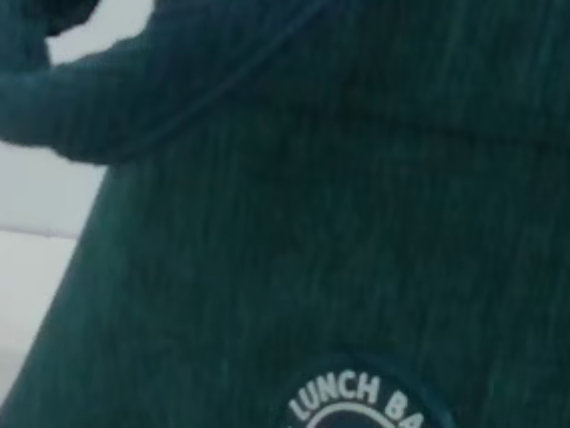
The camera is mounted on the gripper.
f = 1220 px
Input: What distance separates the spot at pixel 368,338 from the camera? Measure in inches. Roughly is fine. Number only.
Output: 9
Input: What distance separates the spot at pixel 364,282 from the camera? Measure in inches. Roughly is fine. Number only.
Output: 9
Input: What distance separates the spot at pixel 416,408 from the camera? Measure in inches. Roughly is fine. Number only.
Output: 8
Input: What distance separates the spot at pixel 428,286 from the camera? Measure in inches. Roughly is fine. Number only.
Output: 8
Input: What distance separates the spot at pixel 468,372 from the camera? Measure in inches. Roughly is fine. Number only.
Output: 8
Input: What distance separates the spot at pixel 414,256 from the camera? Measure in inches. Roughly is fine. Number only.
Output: 9
